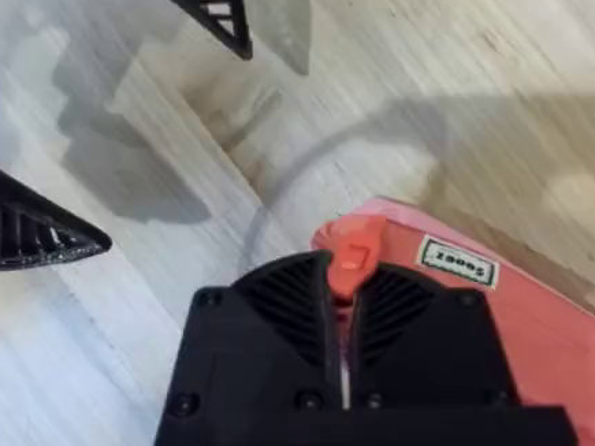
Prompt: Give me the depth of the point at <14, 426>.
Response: 35.8 cm

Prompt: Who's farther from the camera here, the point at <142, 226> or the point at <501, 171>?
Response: the point at <142, 226>

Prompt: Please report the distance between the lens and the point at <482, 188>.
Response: 25.4 cm

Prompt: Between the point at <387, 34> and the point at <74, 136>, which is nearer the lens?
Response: the point at <387, 34>

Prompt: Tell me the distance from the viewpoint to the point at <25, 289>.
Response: 33.7 cm

